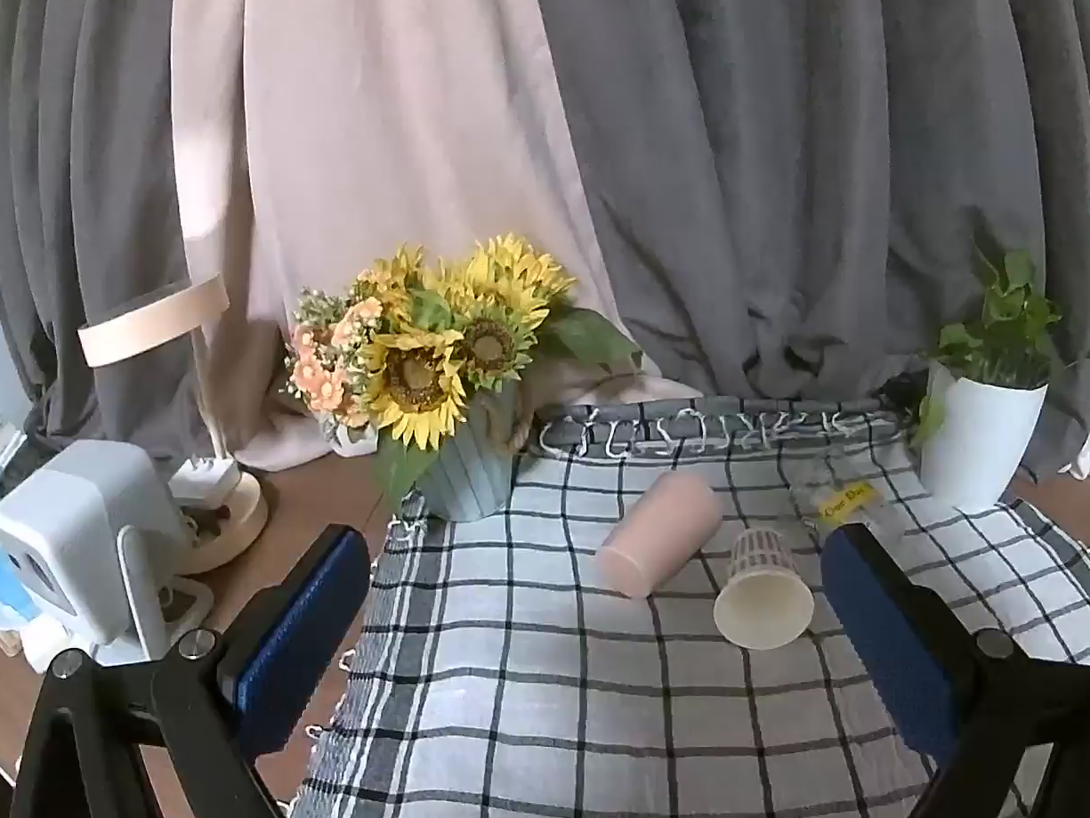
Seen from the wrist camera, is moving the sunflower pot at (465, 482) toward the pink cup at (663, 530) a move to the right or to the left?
right
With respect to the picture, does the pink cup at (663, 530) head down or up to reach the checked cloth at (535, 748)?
down
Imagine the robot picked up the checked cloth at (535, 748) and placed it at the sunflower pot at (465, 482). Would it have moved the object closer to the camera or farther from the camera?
farther
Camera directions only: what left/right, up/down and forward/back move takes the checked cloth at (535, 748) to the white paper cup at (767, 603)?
6.6 inches right, then 3.4 inches up, then 2.2 inches forward
